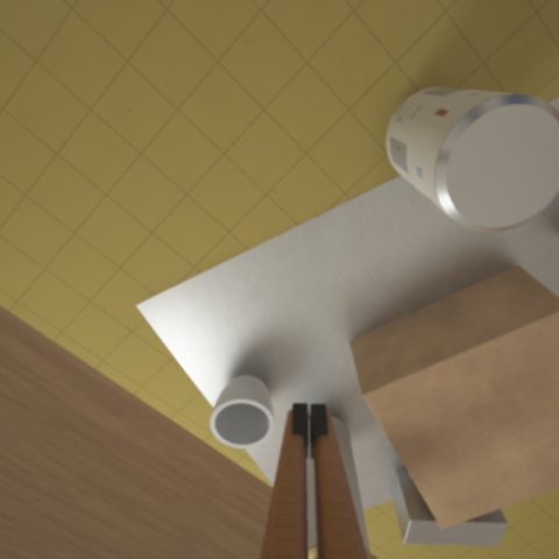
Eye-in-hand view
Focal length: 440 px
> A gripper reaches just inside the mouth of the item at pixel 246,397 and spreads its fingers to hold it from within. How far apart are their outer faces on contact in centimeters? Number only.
4.7
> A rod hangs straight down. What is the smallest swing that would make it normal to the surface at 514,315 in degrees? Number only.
90
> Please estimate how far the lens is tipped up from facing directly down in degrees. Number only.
25
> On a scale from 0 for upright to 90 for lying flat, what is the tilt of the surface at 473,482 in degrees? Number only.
90
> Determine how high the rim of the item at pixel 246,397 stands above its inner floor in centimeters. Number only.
3.7
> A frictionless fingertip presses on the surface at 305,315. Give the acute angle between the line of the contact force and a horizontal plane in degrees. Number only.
90
